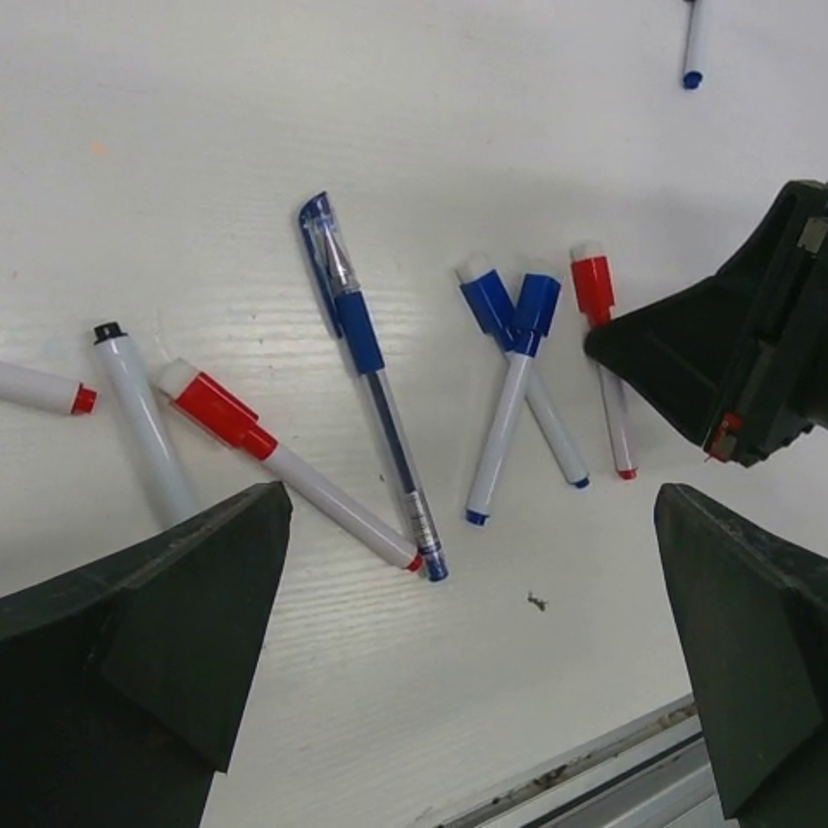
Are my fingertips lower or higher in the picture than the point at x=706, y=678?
Higher

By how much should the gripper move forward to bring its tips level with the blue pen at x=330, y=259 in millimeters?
About 114 mm

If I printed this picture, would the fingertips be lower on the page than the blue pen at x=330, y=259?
Yes

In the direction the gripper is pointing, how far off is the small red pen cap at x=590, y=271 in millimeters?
About 163 mm

